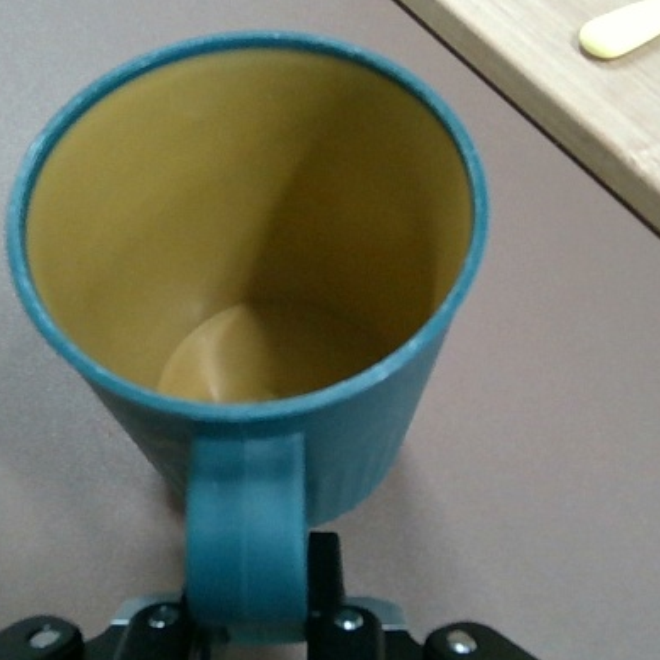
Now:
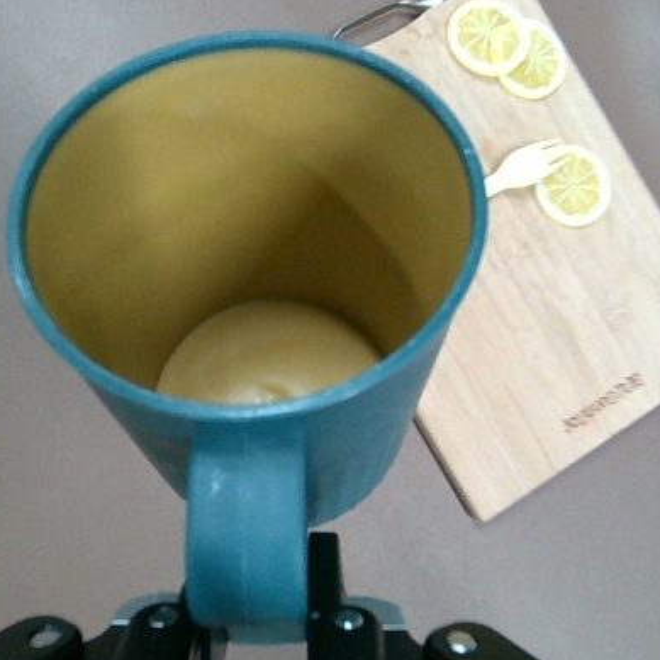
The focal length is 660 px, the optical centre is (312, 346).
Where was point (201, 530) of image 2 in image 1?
moved
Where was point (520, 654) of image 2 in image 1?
on the gripper
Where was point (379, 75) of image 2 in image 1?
moved
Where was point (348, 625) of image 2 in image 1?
on the gripper
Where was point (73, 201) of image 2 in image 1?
moved
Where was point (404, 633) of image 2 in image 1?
on the gripper
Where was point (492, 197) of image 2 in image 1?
out of view
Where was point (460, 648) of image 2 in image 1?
on the gripper
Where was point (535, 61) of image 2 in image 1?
out of view
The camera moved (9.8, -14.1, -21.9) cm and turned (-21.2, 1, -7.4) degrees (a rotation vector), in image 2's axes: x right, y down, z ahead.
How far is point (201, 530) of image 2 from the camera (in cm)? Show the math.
In image 1: it moved, so can't triangulate
Estimated depth ≈ 10.4 cm
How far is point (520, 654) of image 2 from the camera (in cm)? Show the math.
In image 1: it moves with the camera, so can't triangulate
Estimated depth ≈ 10.9 cm
